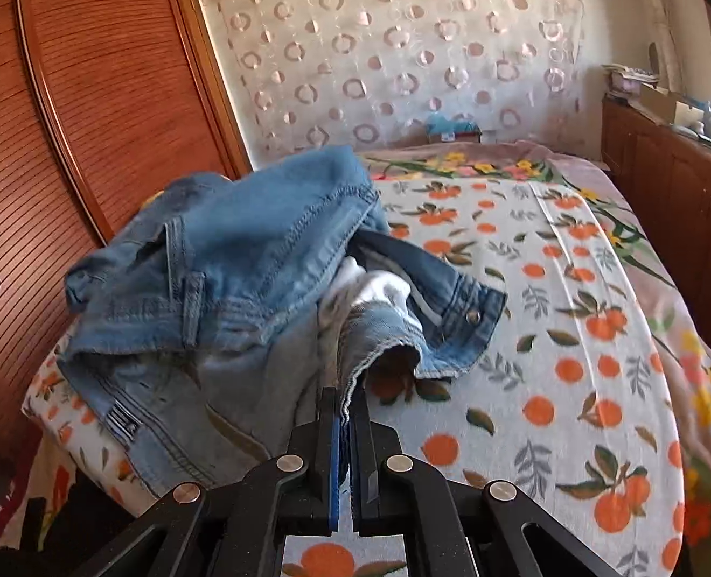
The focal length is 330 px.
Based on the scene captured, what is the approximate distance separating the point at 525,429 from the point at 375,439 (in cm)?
13.0

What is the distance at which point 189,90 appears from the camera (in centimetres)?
100.6

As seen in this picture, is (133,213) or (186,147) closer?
(133,213)

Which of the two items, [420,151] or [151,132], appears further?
[420,151]

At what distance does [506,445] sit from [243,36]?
2322 millimetres

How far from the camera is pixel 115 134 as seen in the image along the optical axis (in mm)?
741

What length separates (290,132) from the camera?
2011 millimetres

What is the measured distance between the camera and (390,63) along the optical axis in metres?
1.588

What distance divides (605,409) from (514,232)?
203 millimetres

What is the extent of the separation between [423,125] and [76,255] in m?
1.810

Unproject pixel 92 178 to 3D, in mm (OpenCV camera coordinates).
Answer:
(-720, -323, 690)

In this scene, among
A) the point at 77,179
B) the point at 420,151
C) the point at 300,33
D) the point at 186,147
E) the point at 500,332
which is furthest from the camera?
the point at 300,33

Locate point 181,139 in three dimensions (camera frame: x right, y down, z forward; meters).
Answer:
(-0.614, -0.548, 1.015)

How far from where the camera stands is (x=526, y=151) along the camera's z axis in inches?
43.92

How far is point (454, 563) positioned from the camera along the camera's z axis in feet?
0.134

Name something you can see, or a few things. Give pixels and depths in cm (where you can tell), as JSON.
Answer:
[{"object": "bed", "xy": [587, 378], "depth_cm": 17.7}, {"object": "jeans", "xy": [248, 271]}]

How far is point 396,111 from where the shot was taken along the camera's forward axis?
5.827ft

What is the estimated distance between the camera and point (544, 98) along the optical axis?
1427 mm
